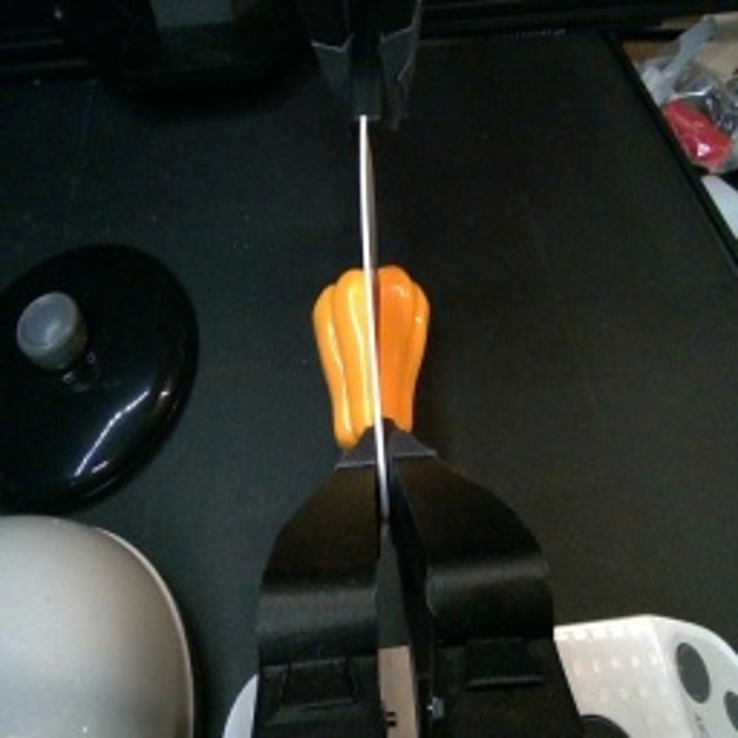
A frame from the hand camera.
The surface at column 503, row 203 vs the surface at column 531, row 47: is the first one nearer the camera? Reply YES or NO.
YES.
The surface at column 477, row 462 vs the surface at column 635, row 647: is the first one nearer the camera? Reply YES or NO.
NO.
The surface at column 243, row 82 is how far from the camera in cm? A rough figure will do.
It's roughly 29 cm from the lens.
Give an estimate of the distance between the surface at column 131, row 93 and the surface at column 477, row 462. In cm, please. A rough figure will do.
27 cm
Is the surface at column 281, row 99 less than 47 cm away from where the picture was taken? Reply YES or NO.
YES.
